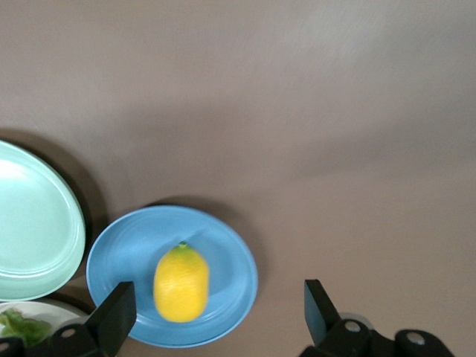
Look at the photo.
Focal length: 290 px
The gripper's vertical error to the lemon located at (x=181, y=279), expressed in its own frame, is 61 millimeters down.
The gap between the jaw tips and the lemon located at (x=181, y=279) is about 155 millimeters.
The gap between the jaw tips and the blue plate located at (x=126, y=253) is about 221 millimeters.
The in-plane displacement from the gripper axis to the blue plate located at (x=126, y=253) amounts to 123 millimeters left and 49 millimeters down.
